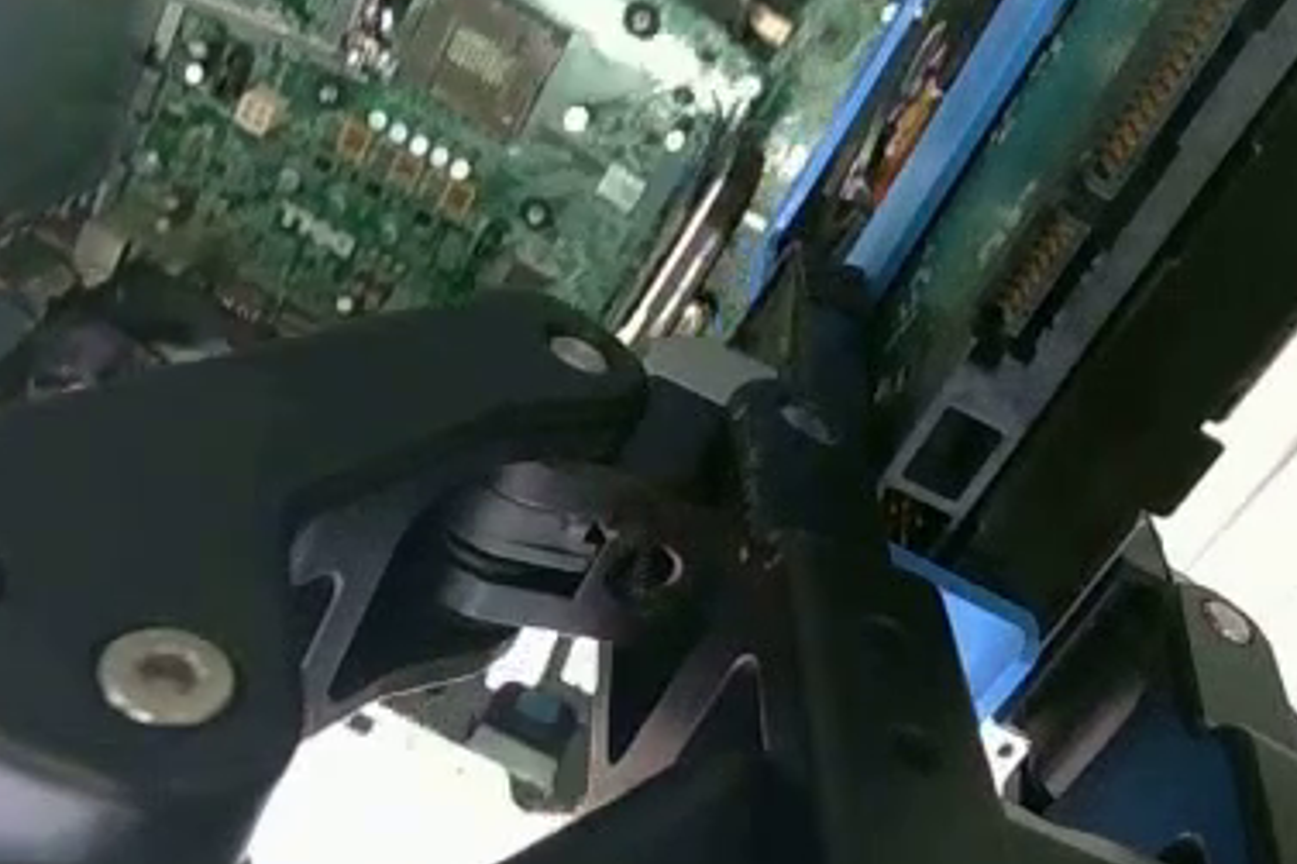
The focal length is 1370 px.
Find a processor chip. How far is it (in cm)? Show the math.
Location: (483, 46)
Edges: (413, 16), (538, 88)
Size in the image = sqrt((538 - 413)^2 + (88 - 16)^2) = 144 px
Physical size: about 4.3 cm
Depth = focal length * physical size / size in the image = 1370 * 4.3 / 144 = 40.9 cm
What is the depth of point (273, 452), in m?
0.084
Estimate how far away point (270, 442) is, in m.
0.084
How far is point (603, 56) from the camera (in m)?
0.426
